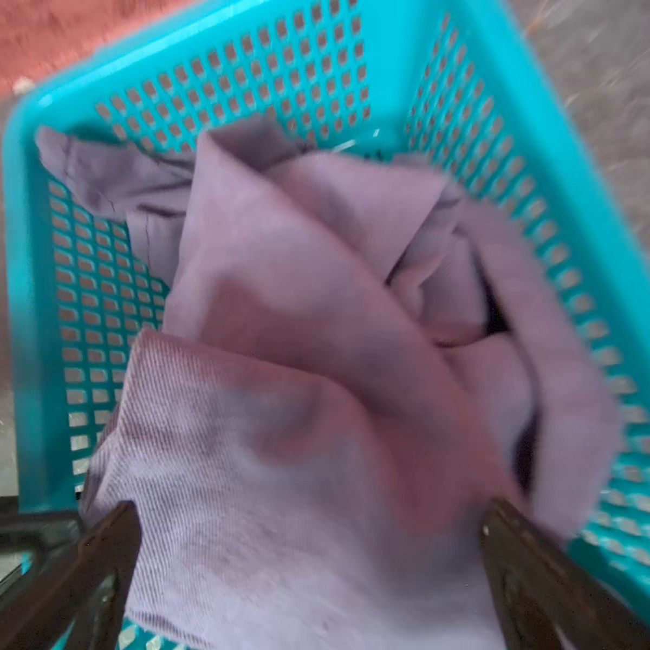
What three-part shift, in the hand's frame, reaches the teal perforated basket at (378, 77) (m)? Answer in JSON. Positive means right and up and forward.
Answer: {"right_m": 0.047, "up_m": 0.114, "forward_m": 0.225}
